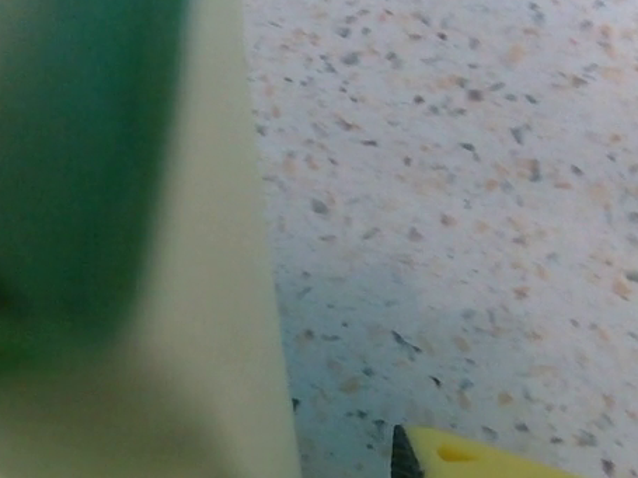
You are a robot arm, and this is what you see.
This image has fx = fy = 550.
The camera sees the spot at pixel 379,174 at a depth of 12 centimeters.
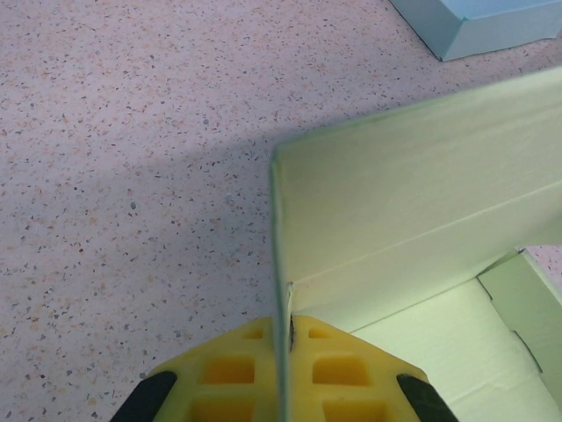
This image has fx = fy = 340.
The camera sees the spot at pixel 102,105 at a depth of 26 centimeters.
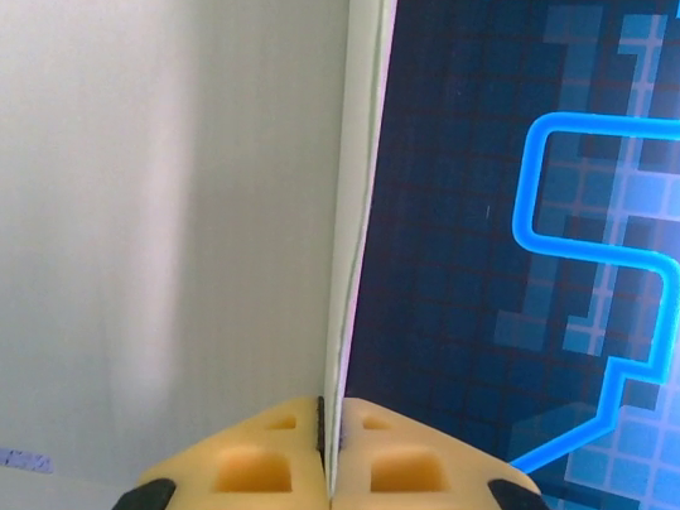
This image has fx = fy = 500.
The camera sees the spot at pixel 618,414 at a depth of 48 centimeters.
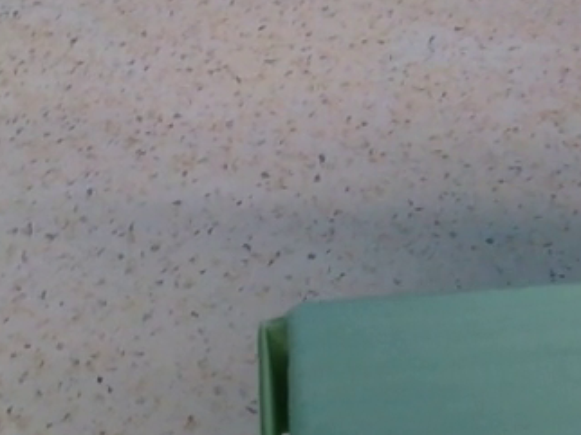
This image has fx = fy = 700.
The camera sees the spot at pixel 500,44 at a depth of 37 centimeters.
